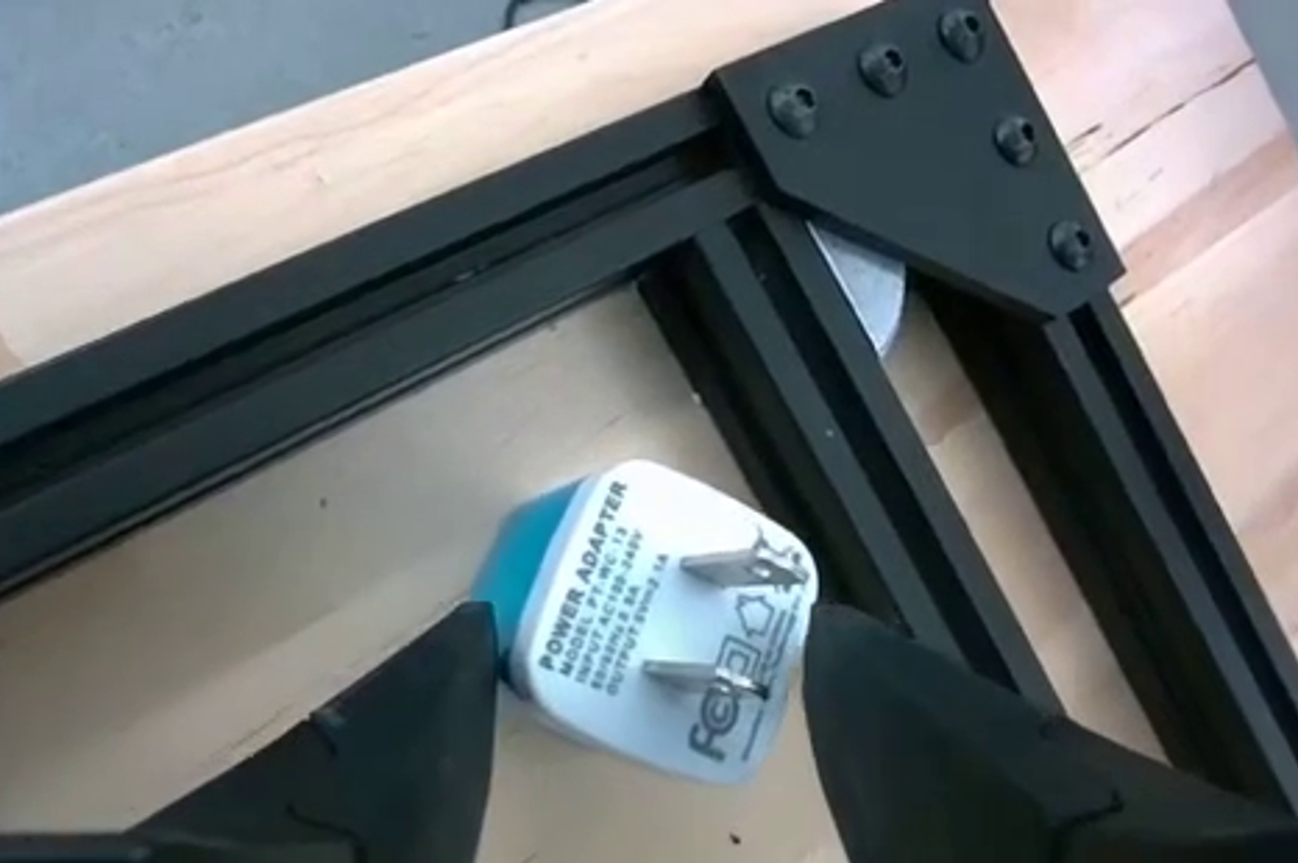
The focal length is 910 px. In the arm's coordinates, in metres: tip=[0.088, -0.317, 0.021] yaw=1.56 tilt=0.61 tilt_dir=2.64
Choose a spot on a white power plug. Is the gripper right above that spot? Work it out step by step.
White power plug: at (653, 619)
Spot straight below the gripper: (671, 650)
Error right in the picture ≈ -0.006 m
Error up in the picture ≈ 0.003 m
Picture right, in the arm's axes = (cos(yaw), sin(yaw)) = (cos(1.56), sin(1.56)) = (0.011, 1.000)
Picture up, in the arm's axes = (-sin(yaw), cos(yaw)) = (-1.000, 0.011)
Move = error right × picture right + error up × picture up = -0.006 × (0.011, 1.000) + 0.003 × (-1.000, 0.011) = (-0.003, -0.006) m
New position = tip + move = (0.088, -0.317) + (-0.003, -0.006) = (0.085, -0.323) m
Length of the move = √((-0.003)² + (-0.006)²) = 0.007 m
Lined up (within 0.02 m)? 0.007 < 0.02, so yes
